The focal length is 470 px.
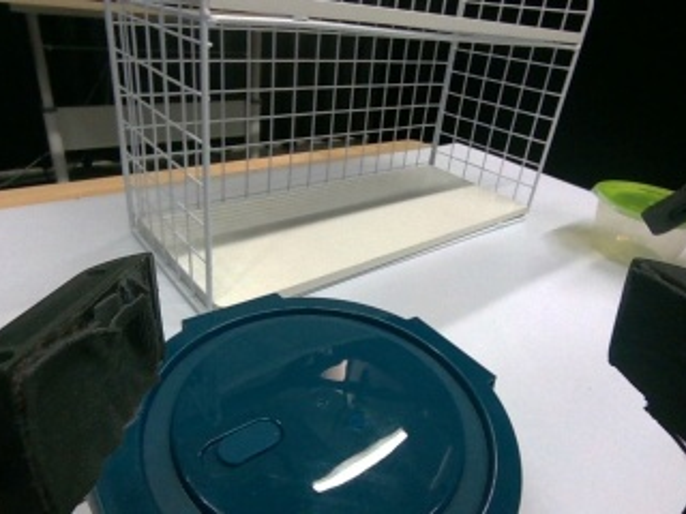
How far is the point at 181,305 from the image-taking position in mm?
331

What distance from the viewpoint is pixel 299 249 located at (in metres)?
0.393

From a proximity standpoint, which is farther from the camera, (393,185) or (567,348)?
(393,185)

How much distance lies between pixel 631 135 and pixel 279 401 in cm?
108.4

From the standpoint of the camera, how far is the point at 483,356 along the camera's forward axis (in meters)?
0.321

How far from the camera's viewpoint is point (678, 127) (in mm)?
923

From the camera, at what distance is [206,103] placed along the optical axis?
9.87 inches

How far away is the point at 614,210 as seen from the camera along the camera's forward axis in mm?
455

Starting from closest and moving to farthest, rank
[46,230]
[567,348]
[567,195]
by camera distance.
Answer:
[567,348] → [46,230] → [567,195]

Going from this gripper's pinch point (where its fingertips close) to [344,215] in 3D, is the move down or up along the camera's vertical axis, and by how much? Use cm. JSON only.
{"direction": "up", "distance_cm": 4.9}

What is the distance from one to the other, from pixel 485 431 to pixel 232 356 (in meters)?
0.105

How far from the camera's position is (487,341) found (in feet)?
1.101

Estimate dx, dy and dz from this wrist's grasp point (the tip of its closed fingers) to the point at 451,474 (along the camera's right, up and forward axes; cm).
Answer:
(2.7, -6.6, 4.4)

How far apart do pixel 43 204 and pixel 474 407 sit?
0.439 m

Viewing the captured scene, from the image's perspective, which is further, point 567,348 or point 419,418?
point 567,348

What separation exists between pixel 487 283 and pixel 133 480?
33.1cm

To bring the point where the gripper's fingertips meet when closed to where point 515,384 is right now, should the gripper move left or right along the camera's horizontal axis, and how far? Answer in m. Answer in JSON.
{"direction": "right", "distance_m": 0.102}

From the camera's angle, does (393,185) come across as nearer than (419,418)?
No

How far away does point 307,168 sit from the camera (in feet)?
1.979

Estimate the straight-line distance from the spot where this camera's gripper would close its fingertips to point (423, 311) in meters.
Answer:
0.254

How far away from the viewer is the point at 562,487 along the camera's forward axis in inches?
9.34

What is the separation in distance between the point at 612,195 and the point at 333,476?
45.4cm

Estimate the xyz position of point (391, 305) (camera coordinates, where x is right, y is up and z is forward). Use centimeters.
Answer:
(3.7, -3.7, 36.0)

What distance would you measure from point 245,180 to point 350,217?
0.126 metres

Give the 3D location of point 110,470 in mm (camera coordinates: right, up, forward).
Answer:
(-72, -66, 143)

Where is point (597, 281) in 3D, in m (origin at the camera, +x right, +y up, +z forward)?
(0.238, -0.023, 0.433)

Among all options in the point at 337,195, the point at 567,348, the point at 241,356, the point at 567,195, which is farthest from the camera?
the point at 567,195
